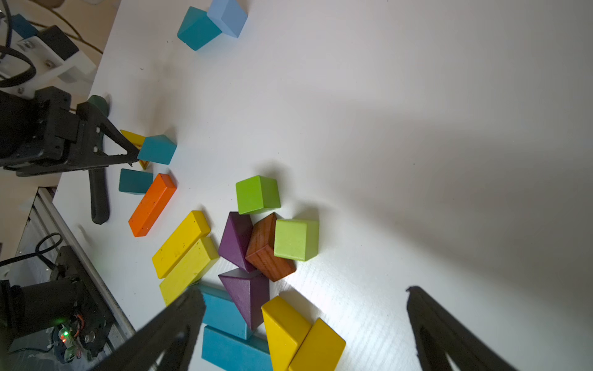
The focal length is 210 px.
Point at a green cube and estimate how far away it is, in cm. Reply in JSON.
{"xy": [297, 233], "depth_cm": 17.2}
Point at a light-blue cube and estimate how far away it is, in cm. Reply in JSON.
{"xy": [227, 14], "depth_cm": 24.3}
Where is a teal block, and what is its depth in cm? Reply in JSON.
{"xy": [198, 31], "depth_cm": 27.1}
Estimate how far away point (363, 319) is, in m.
0.172
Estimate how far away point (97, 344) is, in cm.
30.5
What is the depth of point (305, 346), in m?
0.170
